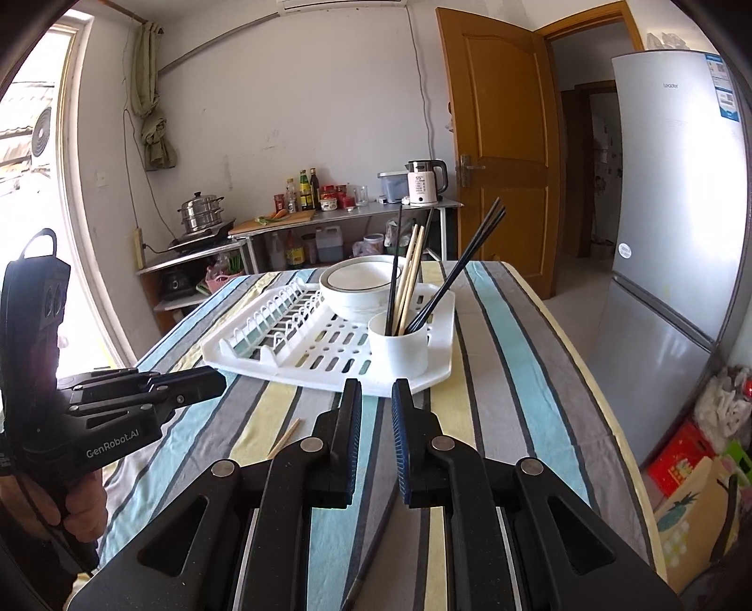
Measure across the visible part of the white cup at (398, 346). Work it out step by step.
Physical size ≈ 6.4 cm
Opposite edges: (370, 346), (427, 346)
Apparent size = 427 - 370 = 57 px
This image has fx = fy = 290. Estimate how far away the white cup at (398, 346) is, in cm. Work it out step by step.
Distance from the camera = focal length * physical size / apparent size = 290 * 6.4 / 57 = 32.6 cm
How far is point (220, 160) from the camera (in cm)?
147.1
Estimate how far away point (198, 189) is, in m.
1.520
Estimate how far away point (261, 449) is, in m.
0.265
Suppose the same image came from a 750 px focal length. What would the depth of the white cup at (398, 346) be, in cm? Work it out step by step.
Distance from the camera = focal length * physical size / apparent size = 750 * 6.4 / 57 = 84.2 cm
